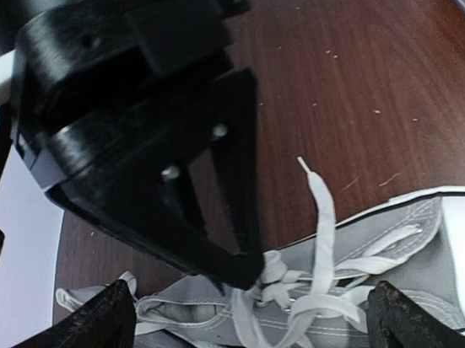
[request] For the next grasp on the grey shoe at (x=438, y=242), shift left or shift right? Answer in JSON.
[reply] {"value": "right"}
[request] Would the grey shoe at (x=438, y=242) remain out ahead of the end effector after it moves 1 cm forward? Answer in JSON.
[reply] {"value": true}
